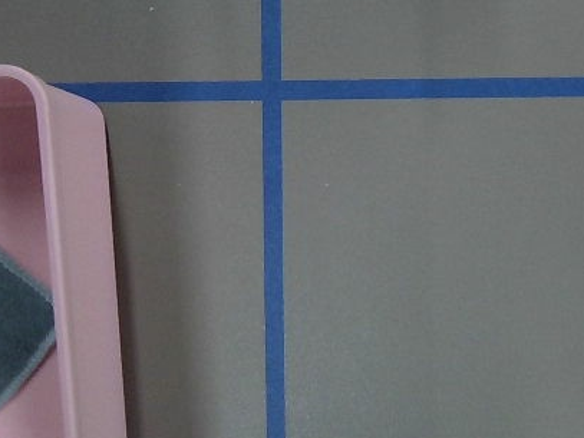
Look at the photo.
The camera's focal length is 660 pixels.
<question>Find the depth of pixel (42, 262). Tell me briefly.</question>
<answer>Roughly 35.3 cm.</answer>
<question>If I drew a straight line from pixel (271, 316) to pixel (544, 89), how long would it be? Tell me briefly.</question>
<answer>About 18.6 cm, straight-line.</answer>
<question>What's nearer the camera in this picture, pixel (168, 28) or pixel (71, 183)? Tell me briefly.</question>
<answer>Pixel (71, 183) is nearer.</answer>
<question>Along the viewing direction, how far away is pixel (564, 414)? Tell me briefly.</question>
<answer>36.5 cm, roughly.</answer>
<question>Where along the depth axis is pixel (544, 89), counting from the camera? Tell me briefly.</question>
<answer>I'd estimate 33.8 cm.</answer>
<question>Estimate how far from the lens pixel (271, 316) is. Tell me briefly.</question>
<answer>It's about 35.8 cm away.</answer>
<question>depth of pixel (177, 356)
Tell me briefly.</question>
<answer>36.2 cm from the camera.</answer>
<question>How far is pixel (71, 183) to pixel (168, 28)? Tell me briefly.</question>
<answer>The distance is about 11.0 cm.</answer>
